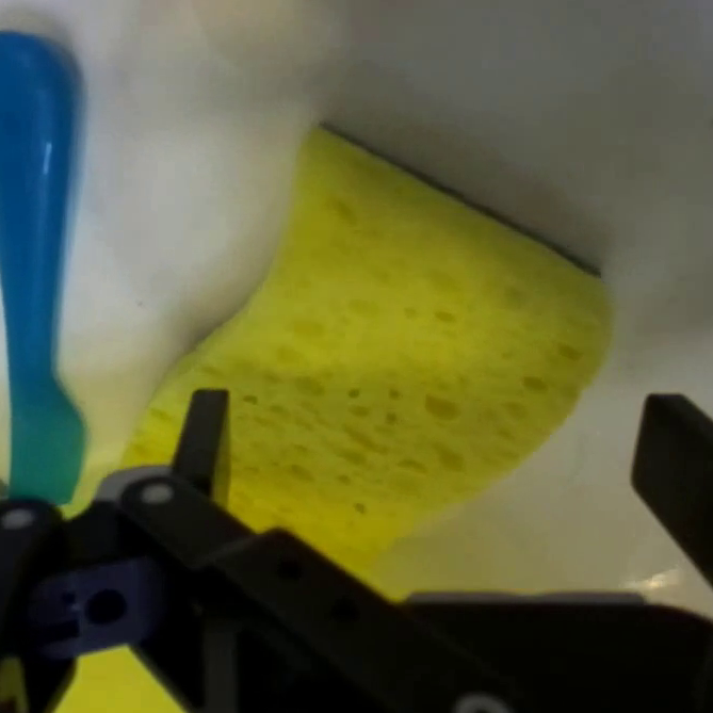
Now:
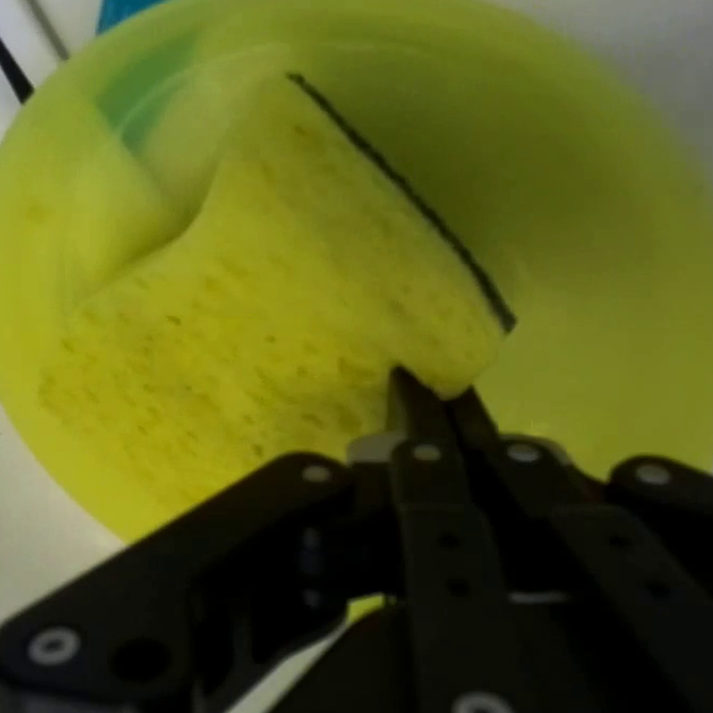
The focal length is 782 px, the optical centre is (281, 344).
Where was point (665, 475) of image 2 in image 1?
on the gripper
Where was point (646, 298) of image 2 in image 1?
hidden
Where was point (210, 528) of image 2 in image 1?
on the gripper
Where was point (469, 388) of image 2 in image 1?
on the gripper
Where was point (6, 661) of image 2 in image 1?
on the gripper
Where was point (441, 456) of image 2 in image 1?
on the gripper
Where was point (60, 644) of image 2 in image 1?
on the gripper
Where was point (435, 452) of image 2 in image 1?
on the gripper
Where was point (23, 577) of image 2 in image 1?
out of view
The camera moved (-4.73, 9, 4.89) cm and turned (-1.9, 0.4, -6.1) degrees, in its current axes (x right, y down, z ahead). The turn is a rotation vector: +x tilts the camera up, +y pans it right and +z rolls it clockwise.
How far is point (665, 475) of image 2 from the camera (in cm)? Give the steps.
In image 1: it moves with the camera, so can't triangulate
Depth ≈ 11.9 cm
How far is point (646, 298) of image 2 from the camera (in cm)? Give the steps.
In image 1: hidden, so can't triangulate
Depth ≈ 18.4 cm
